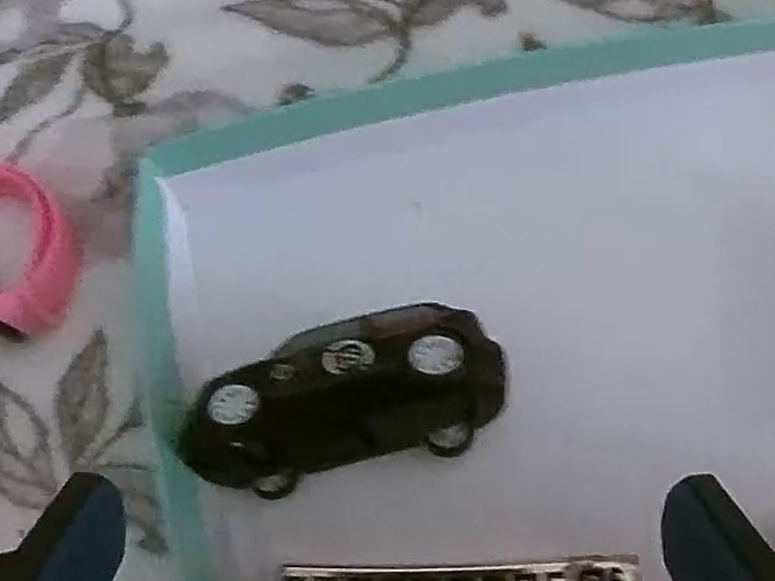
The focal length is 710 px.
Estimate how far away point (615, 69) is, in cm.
18.9
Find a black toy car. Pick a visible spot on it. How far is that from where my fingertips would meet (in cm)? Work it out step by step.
Where the fingertips would meet: at (387, 470), depth: about 13.1 cm
Black toy car: at (407, 377), depth: about 14.7 cm
Ahead = object depth - fingertip depth = 14.7 - 13.1 = 1.6 cm
Right of the fingertips: about 0.4 cm
Down from the fingertips: about -1.6 cm
Straight-line distance = sqrt(ahead^2 + right^2 + down^2) = sqrt(1.6^2 + 0.4^2 + (-1.6)^2) = 2.3 cm
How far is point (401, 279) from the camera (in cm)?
18.6
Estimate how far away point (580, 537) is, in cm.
16.0
